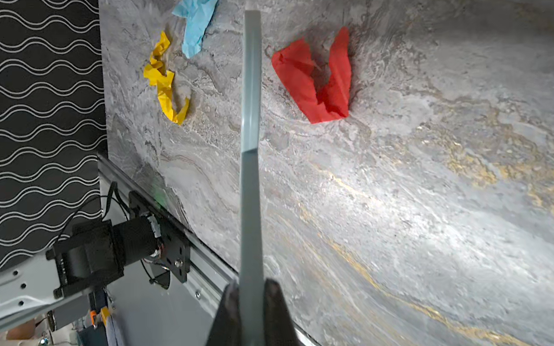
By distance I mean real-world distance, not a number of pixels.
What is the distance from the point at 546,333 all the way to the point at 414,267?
0.220ft

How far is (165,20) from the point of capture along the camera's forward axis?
0.37 m

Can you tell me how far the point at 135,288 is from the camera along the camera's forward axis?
642 mm

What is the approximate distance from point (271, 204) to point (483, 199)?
0.583 ft

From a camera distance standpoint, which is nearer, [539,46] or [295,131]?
[539,46]

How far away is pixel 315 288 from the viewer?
297mm

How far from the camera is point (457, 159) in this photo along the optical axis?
0.633 feet

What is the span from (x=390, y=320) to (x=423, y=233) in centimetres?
7.5

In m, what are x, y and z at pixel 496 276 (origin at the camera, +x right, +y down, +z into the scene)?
(0.127, 0.055, 0.197)

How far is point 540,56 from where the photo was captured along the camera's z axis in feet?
0.51

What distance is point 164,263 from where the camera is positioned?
0.49 metres

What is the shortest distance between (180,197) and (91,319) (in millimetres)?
657

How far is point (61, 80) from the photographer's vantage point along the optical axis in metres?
0.57

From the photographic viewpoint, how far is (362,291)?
10.35 inches

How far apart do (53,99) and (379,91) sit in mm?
656

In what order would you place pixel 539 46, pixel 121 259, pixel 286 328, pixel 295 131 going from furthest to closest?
pixel 121 259, pixel 295 131, pixel 539 46, pixel 286 328

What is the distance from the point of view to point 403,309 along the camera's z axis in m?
0.24

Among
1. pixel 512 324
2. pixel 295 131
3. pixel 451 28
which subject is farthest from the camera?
pixel 295 131

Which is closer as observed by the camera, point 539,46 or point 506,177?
point 539,46

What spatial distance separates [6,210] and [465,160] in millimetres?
773

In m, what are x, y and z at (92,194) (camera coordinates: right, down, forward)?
(-0.452, 0.047, 0.695)

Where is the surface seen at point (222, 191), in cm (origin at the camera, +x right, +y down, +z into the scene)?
(-7.0, 2.0, 36.6)

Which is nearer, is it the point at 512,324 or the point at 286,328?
the point at 286,328
